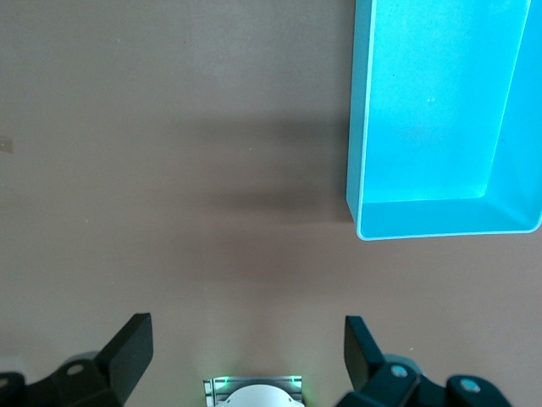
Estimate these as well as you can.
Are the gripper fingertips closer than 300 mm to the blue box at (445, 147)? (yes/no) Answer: No.
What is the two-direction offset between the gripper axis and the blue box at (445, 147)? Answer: Right 267 mm, then up 106 mm.
